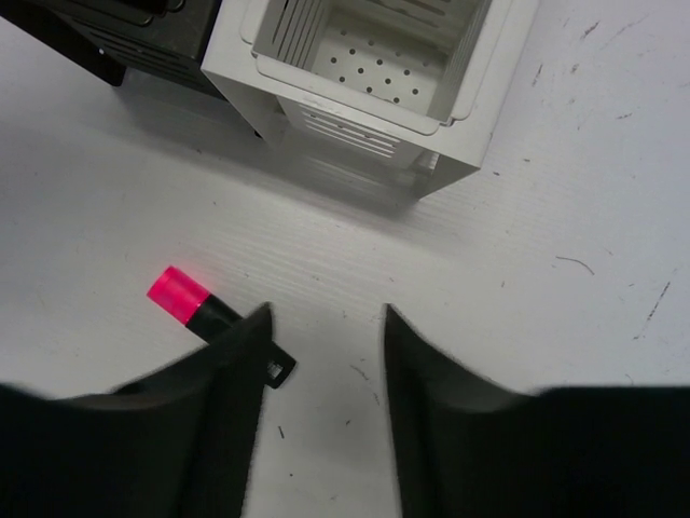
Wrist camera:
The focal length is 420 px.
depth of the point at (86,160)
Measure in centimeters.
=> 27.7
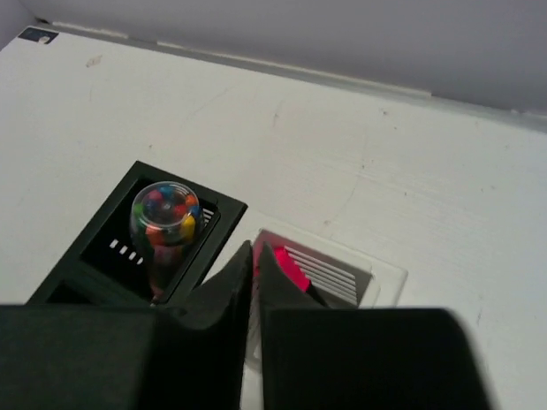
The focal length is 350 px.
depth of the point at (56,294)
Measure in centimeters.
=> 23.1
